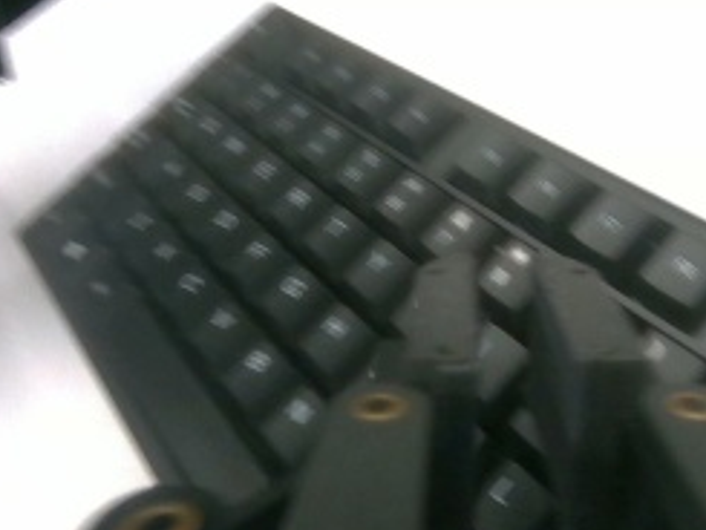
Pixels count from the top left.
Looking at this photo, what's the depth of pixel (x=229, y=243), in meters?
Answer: 0.184 m
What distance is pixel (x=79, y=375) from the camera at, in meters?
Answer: 0.210 m
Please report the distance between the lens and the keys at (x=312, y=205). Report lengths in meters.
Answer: 0.177 m
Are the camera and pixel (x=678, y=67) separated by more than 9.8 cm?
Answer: yep
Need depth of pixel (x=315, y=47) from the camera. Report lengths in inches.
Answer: 8.6 in
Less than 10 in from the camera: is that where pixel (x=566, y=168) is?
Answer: yep
